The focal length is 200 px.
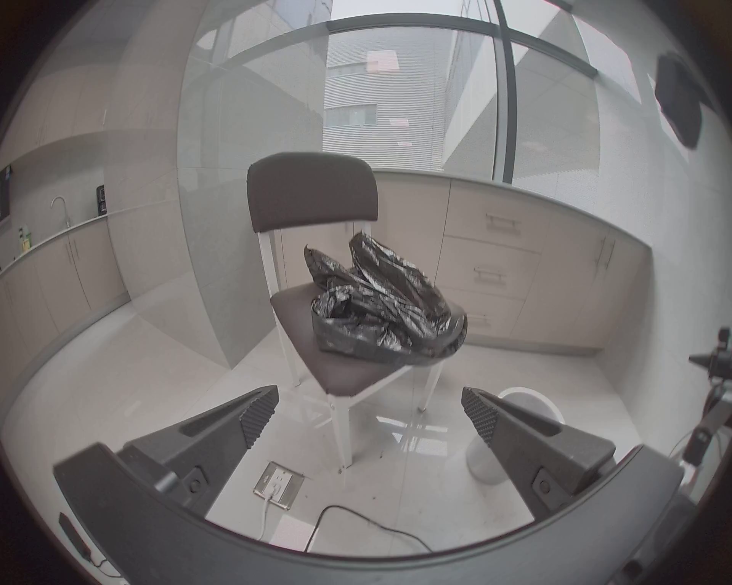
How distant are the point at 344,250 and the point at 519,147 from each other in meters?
1.203

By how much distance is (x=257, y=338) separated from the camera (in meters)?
0.897

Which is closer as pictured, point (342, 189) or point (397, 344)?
point (397, 344)

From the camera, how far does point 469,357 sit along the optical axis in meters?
0.901

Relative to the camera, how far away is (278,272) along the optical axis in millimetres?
1002

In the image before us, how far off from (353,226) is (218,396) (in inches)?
35.30

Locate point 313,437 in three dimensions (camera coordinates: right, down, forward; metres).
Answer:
(-0.170, 0.476, 0.542)

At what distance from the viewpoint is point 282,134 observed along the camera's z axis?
0.768 meters

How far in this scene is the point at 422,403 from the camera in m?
0.625

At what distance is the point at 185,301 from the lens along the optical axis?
0.609 metres

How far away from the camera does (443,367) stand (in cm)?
84.5

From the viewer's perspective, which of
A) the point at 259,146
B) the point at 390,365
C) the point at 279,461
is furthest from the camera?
the point at 259,146

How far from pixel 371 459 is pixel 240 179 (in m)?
1.086

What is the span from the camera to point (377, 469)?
0.462 metres

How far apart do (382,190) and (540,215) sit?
647 mm

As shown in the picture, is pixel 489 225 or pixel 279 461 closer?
pixel 279 461

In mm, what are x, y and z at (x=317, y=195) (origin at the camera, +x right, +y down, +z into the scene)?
(-127, -254, 477)

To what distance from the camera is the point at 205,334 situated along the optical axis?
0.663 metres

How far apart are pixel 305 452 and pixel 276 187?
0.753 m

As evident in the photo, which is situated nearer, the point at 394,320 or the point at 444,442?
the point at 394,320

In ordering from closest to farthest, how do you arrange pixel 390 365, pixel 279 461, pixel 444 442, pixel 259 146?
pixel 390 365
pixel 279 461
pixel 444 442
pixel 259 146

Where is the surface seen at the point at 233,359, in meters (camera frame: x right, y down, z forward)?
(-0.579, 0.294, 0.739)

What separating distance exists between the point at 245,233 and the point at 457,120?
1281 mm
